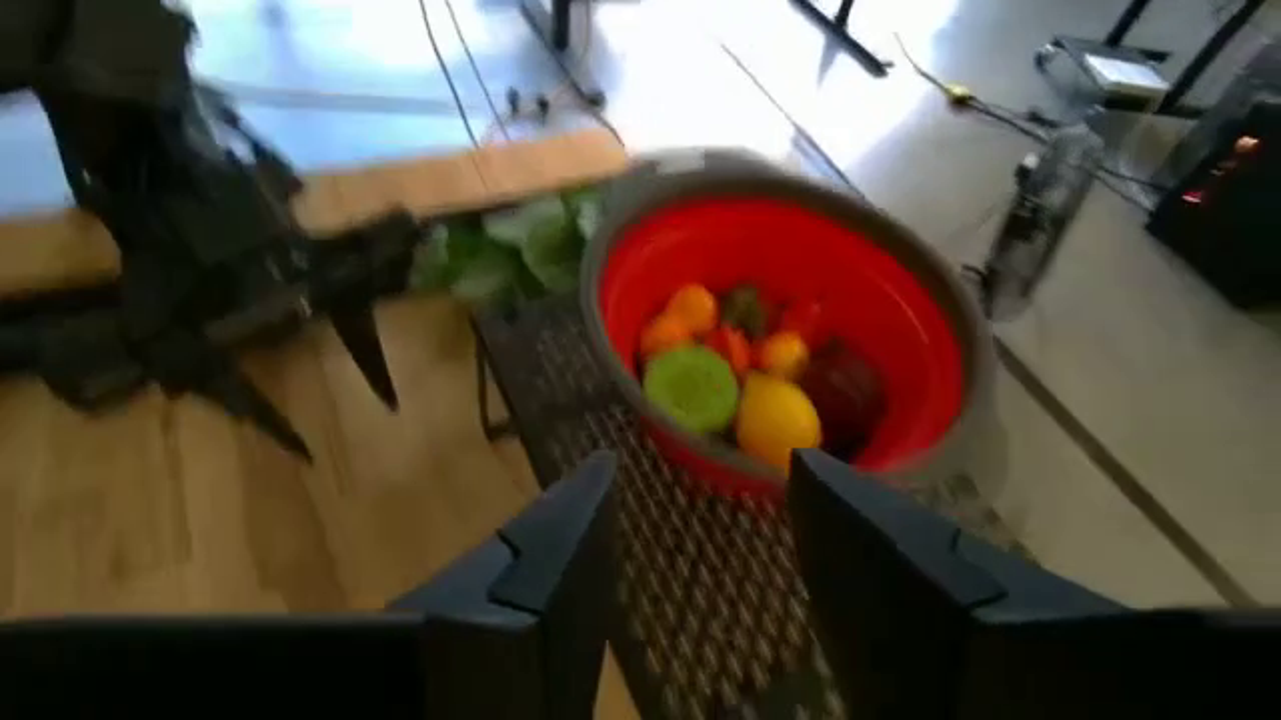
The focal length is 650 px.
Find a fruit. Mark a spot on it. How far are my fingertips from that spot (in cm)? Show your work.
Where the fingertips would meet: at (716, 471), depth ~ 10.9 cm
Fruit: at (691, 383), depth ~ 32.6 cm
Ahead = object depth - fingertip depth = 32.6 - 10.9 = 21.7 cm
Right of the fingertips ~ 0.9 cm
Down from the fingertips ~ -0.7 cm
Total distance = sqrt(ahead**2 + right**2 + down**2) = sqrt(21.7**2 + 0.9**2 + (-0.7)**2) = 21.7 cm
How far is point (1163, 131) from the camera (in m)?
2.73
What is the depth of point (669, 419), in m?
0.27
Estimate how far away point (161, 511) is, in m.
0.42
